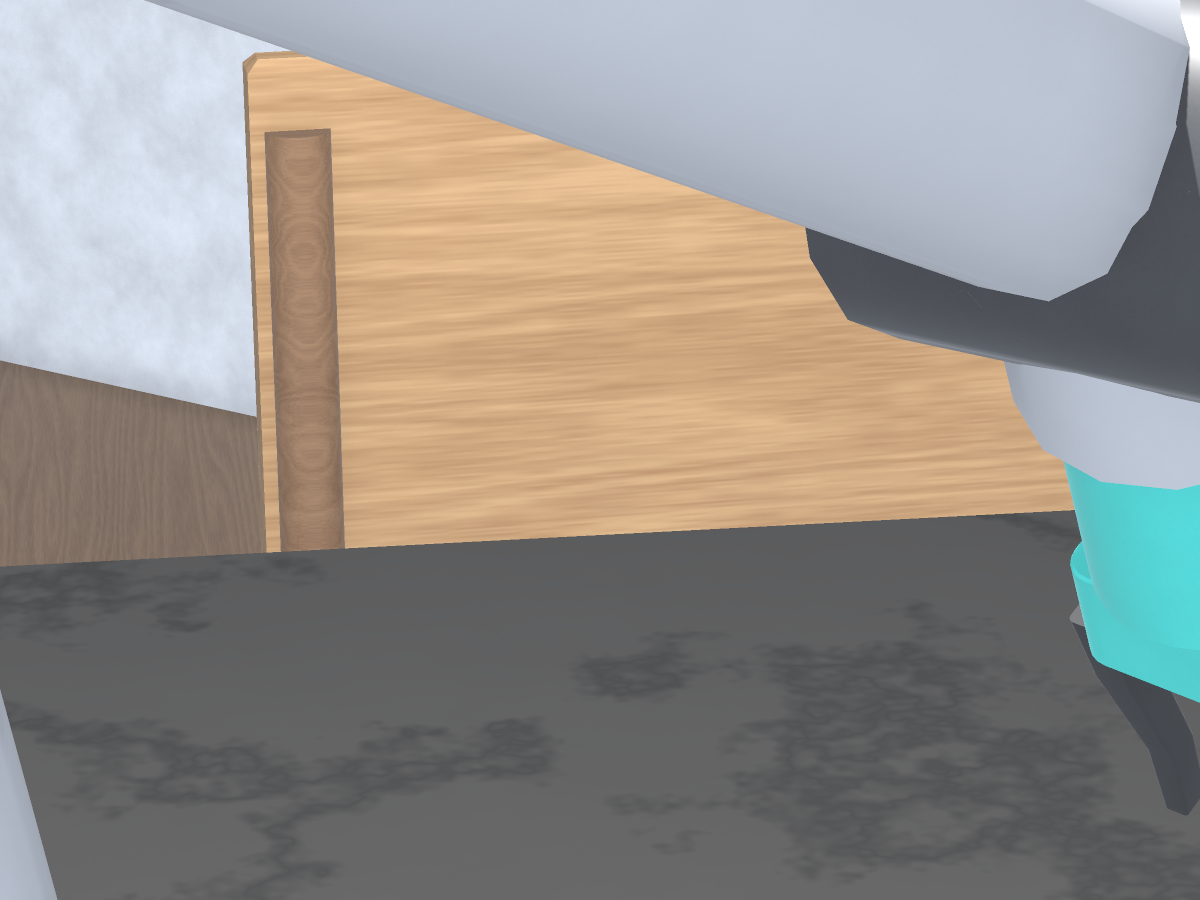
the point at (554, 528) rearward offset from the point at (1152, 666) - 78 cm
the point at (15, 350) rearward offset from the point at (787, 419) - 233 cm
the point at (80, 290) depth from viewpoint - 415 cm
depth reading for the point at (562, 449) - 188 cm
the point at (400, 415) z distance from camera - 186 cm
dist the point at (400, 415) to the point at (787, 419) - 17 cm
